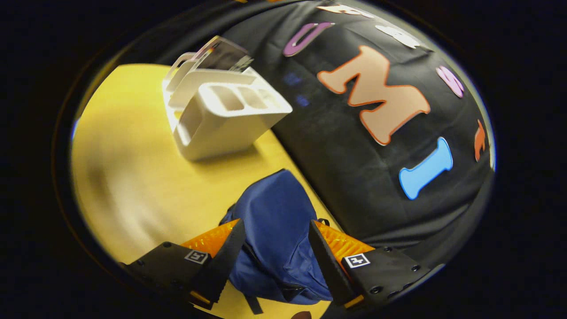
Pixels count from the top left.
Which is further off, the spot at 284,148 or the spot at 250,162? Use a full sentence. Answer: Given the spot at 284,148 and the spot at 250,162, the farther one from the lens is the spot at 284,148.
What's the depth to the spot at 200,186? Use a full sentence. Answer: As far as I can tell, the spot at 200,186 is 22.2cm from the camera.
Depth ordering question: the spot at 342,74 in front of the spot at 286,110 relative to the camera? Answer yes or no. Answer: No.
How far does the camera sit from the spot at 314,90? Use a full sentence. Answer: From the viewpoint of this photo, the spot at 314,90 is 47.9cm away.
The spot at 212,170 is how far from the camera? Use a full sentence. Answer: The distance from the camera to the spot at 212,170 comes out to 27.1cm.
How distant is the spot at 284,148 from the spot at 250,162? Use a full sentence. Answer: The segment joining the spot at 250,162 and the spot at 284,148 has a length of 30.1cm.
